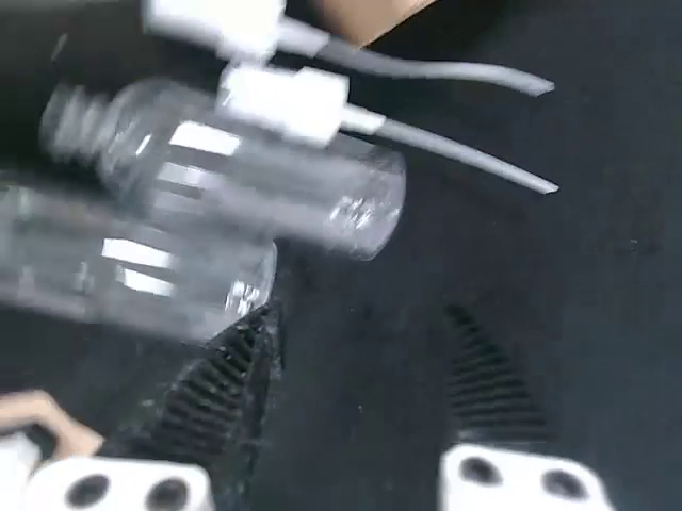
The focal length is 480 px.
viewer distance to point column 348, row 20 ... 17 cm
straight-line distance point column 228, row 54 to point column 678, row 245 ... 24 cm
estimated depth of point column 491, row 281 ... 22 cm
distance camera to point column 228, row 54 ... 17 cm
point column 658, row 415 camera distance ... 27 cm
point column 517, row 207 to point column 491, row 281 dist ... 4 cm
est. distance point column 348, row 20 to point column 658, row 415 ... 26 cm
